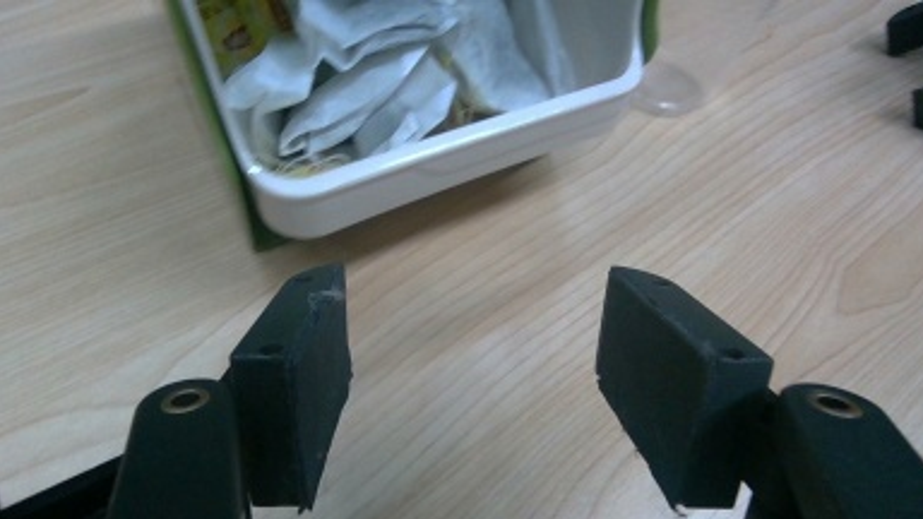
Operator: How long is the white sachet at <328, 118> please? (in centimeters) A rough figure will do.
Robot: 5 cm
Operator: How far is the white sachet at <328, 118> from where the picture was taken? (in centimeters) A rough figure will do.
Robot: 17 cm
